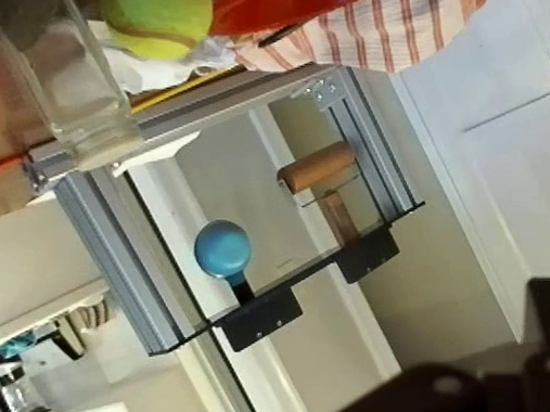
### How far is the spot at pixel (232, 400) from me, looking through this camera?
~3.50 m

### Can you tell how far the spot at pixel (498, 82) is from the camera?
~3.25 m

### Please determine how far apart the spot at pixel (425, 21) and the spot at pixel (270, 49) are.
~0.17 m

